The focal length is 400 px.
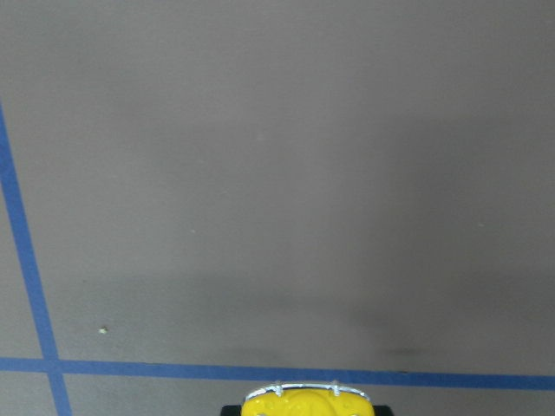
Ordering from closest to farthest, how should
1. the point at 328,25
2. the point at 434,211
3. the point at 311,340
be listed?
the point at 328,25, the point at 434,211, the point at 311,340

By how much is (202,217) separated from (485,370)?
7.24 inches

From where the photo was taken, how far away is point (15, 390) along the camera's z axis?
26.4 cm

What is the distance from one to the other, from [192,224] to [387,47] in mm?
132

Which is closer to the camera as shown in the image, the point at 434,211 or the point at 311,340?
the point at 434,211

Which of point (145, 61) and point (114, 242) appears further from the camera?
point (114, 242)

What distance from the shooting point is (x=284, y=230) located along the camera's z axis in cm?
21.7

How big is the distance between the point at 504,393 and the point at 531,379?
1.7cm

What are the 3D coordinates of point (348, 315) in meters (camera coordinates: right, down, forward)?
(0.040, 0.061, 0.229)

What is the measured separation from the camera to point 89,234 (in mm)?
226

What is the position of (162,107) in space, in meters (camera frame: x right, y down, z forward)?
(-0.058, -0.051, 0.202)

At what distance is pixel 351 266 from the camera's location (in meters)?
0.220

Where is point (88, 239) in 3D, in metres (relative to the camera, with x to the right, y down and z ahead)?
(-0.106, 0.017, 0.227)

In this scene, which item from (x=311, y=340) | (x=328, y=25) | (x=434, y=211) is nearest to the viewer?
(x=328, y=25)

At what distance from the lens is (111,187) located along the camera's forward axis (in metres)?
0.217

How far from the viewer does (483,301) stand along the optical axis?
220 mm

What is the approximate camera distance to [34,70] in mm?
201

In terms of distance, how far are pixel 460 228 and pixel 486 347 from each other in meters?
0.075

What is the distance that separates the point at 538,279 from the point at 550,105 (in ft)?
0.298

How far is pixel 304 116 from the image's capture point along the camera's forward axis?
198mm

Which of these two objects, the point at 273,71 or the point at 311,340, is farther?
the point at 311,340

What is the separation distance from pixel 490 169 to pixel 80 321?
24.6cm

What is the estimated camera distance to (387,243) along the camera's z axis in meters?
0.215
